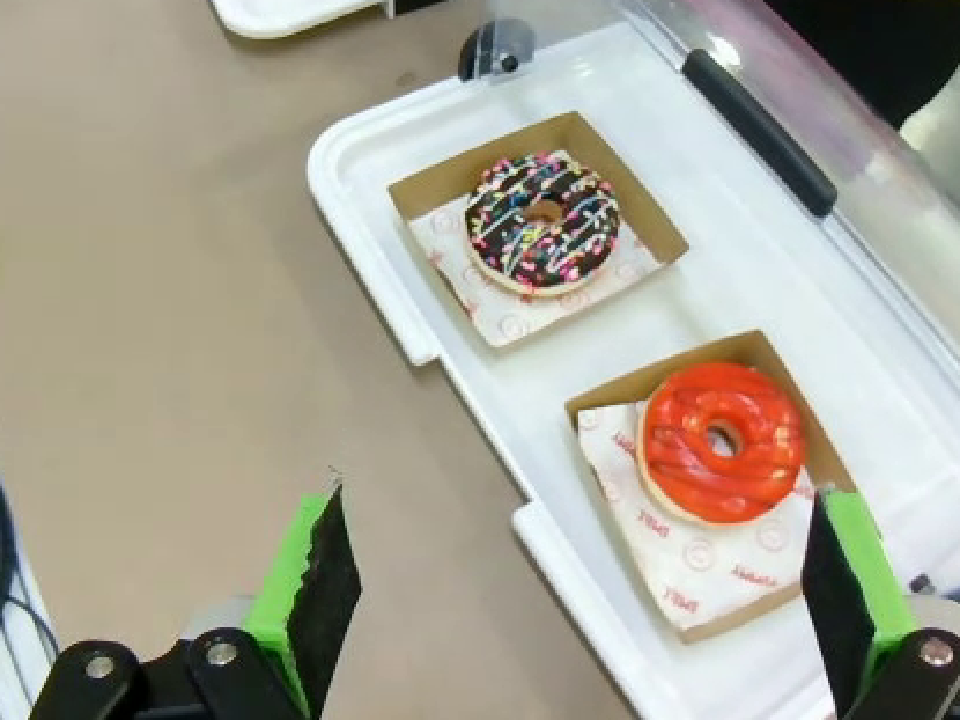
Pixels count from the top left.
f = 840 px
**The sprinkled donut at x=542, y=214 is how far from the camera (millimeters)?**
approximately 499 mm

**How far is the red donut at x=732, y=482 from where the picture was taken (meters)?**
approximately 0.426 m

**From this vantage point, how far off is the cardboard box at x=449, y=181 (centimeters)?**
approximately 52.2 cm

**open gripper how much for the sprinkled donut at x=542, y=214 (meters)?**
approximately 0.091 m

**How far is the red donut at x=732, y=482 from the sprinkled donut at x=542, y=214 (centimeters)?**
approximately 19.2 cm

